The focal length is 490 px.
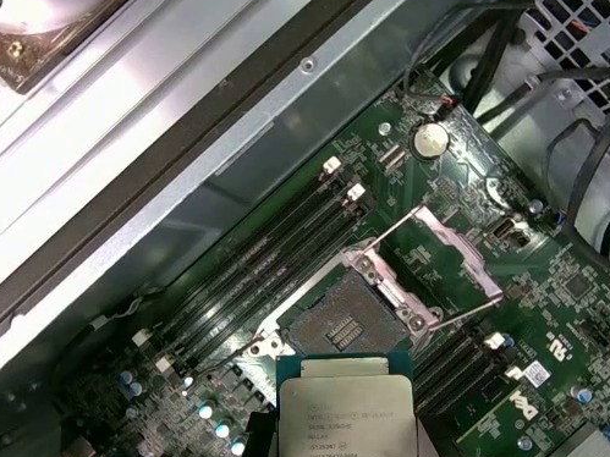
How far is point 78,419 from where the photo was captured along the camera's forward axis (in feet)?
0.947

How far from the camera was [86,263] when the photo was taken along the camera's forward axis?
0.474ft

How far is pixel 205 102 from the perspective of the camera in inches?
5.76

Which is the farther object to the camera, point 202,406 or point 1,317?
point 202,406

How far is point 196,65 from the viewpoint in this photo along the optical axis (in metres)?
0.314

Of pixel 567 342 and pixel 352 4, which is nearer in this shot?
pixel 352 4

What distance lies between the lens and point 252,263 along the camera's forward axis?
0.290 meters

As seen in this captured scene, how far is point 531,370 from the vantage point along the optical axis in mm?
280

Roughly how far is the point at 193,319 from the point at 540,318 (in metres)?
0.207

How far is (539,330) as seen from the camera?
11.04 inches

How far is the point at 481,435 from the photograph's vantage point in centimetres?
28.0

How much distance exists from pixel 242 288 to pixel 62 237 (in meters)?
0.152

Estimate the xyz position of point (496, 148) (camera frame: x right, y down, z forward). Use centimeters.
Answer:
(11.5, -4.8, 28.6)

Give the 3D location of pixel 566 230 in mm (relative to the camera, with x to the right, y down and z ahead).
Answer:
(147, 1, 266)

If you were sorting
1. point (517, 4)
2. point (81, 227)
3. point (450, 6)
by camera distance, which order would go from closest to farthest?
1. point (81, 227)
2. point (450, 6)
3. point (517, 4)

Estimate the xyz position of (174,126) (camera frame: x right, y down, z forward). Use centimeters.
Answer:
(-3.9, -3.1, 14.7)

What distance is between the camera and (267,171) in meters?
0.241

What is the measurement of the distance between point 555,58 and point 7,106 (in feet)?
1.137

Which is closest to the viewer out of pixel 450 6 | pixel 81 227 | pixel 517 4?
pixel 81 227

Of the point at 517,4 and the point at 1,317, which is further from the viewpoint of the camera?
the point at 517,4

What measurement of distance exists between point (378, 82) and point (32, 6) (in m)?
0.212

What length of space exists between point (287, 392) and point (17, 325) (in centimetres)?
8.3

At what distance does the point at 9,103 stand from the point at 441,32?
0.274 meters
